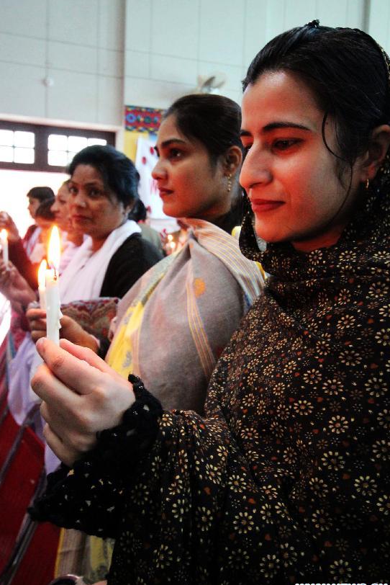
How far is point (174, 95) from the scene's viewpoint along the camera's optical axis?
19.7ft

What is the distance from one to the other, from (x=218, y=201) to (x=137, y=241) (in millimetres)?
677

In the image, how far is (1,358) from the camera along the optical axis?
280cm

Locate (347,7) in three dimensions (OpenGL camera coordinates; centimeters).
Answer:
(211, 395, -665)

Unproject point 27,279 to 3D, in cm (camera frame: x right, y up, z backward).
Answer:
(-71, 6, -206)

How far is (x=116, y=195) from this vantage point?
75.0 inches

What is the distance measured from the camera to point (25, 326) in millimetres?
2076

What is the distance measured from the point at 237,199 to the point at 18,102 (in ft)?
16.7

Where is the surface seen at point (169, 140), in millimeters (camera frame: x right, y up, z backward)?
(-63, 377, -1191)

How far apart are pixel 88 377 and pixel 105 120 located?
5814 millimetres

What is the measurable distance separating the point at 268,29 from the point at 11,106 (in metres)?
3.51

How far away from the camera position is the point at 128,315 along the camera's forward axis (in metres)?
1.24

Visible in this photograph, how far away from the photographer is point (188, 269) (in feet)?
3.64

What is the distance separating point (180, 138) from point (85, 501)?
0.88 meters

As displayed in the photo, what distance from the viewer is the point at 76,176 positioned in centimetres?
188

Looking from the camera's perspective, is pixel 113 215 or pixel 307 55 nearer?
pixel 307 55

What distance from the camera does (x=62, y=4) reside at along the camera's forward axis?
552cm

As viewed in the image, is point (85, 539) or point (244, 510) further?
point (85, 539)

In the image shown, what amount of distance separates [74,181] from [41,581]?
134 cm

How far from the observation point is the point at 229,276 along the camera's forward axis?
1.05 meters

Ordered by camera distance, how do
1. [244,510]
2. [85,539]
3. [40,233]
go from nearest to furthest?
[244,510], [85,539], [40,233]

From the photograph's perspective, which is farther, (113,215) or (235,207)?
(113,215)

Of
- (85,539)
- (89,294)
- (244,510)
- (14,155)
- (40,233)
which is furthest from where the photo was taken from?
(14,155)
